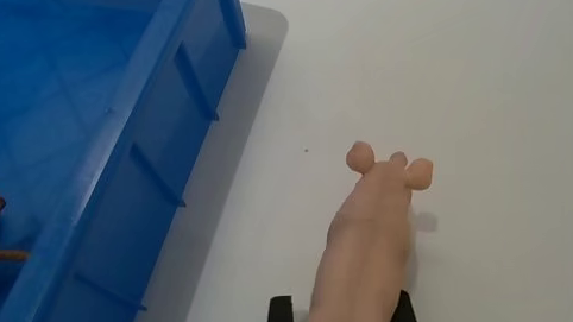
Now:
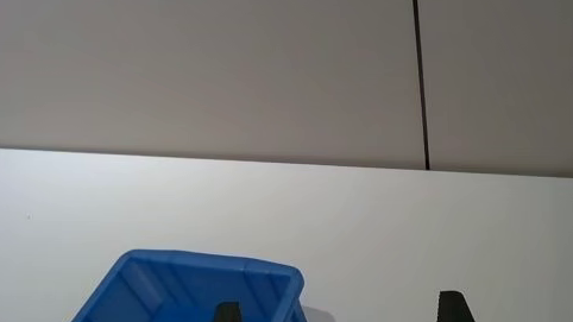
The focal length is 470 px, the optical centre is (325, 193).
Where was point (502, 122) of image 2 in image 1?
out of view
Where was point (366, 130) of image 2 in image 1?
out of view
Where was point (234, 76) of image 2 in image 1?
out of view
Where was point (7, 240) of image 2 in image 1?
out of view
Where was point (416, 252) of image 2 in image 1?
out of view
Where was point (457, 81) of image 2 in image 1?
out of view
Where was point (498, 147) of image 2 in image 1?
out of view
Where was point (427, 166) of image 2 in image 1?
out of view
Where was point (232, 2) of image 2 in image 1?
out of view
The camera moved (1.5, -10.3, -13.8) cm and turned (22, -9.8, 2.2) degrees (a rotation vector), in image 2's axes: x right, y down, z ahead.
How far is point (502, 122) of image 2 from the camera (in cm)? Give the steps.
Match in image 1: out of view, so can't triangulate
Depth by eye: about 47.6 cm
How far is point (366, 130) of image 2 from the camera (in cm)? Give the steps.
Match in image 1: out of view, so can't triangulate
Depth by eye: about 54.1 cm
